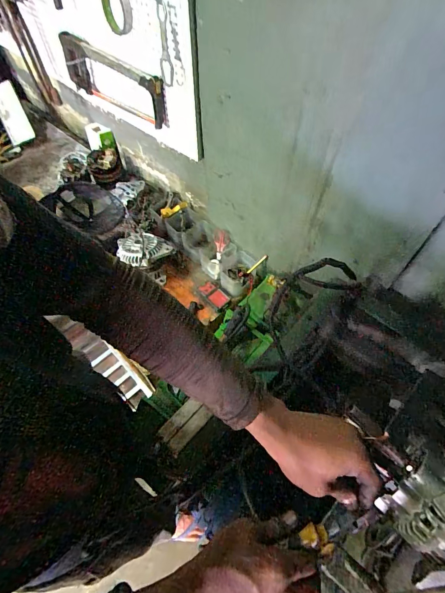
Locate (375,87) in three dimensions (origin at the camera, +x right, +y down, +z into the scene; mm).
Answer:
(256, -350, 560)

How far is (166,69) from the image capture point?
0.76 meters

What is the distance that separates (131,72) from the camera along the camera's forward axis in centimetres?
83.2

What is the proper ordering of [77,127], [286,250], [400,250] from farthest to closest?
1. [77,127]
2. [286,250]
3. [400,250]

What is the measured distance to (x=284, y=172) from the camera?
76.4cm

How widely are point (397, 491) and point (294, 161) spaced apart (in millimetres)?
634

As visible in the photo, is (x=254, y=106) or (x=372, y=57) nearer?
(x=372, y=57)

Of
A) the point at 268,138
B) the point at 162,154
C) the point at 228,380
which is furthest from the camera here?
the point at 162,154

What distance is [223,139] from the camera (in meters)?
0.86

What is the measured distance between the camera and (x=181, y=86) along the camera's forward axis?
792 mm

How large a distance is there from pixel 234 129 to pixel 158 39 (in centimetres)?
24.1

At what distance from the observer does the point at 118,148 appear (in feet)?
4.16

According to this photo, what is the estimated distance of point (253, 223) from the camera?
0.96 m

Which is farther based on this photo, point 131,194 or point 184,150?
point 131,194

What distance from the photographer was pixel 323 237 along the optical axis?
2.592ft

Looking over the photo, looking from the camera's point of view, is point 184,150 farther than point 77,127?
No

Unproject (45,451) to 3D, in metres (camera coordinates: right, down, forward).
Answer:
(-0.294, 0.258, 0.555)

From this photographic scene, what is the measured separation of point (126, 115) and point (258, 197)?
0.50 metres

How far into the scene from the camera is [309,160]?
0.71 metres

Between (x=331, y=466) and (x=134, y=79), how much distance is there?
3.072 ft

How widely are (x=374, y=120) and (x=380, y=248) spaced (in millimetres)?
251

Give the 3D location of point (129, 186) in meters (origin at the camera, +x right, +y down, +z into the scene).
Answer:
(-0.325, -0.383, 1.167)

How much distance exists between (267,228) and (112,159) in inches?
25.65
